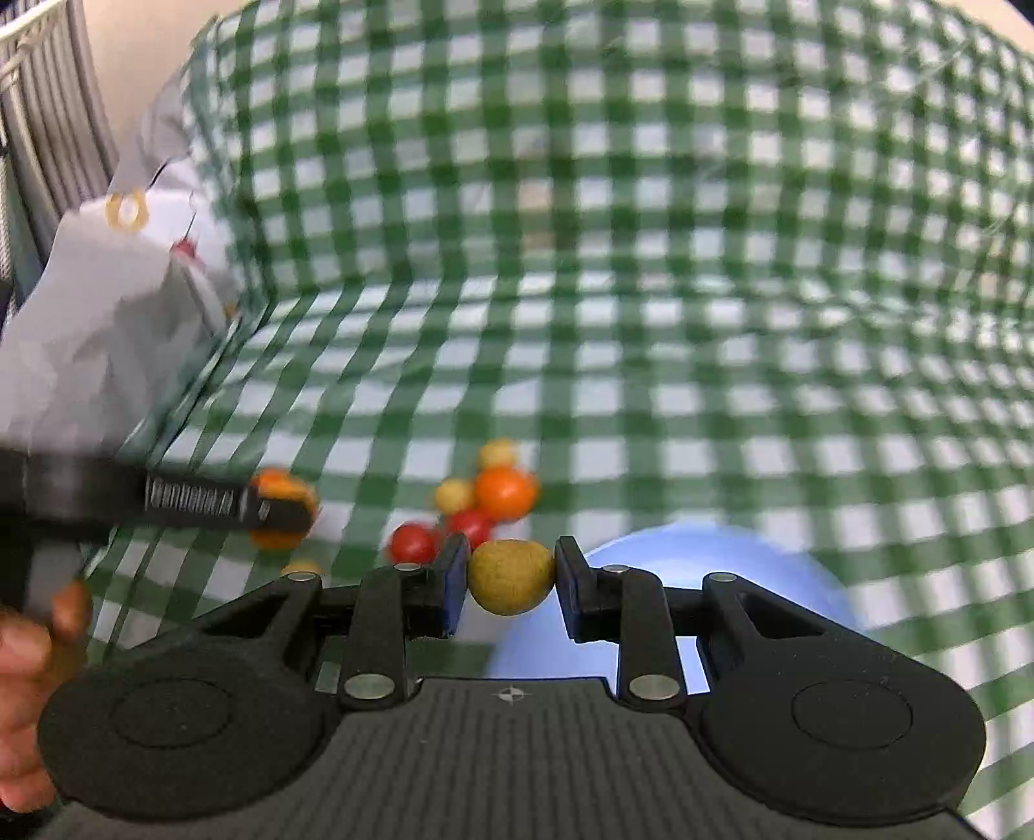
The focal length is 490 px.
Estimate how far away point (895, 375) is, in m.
0.342
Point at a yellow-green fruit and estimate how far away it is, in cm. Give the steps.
Pixel: (453, 497)
Opposite edges: (434, 503), (473, 488)
Apparent size = √((473 - 434)² + (503 - 488)²) = 42 px
Real size ≈ 2.7 cm
Distance = focal length · real size / apparent size = 490 · 2.7 / 42 = 31.5 cm
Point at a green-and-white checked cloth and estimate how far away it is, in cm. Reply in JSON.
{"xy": [716, 254], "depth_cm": 46.4}
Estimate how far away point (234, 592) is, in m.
0.274
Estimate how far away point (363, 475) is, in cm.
34.0
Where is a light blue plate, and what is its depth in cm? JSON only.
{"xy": [680, 552], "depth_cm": 25.1}
